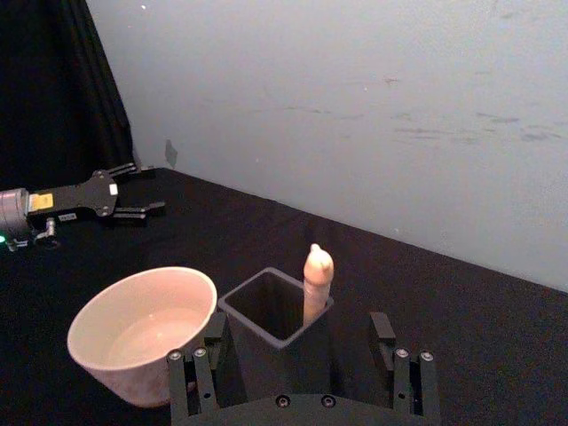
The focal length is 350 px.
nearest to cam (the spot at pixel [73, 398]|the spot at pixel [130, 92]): the spot at pixel [73, 398]
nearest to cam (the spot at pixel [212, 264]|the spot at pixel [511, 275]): the spot at pixel [511, 275]
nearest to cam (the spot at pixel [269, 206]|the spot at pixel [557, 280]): the spot at pixel [557, 280]
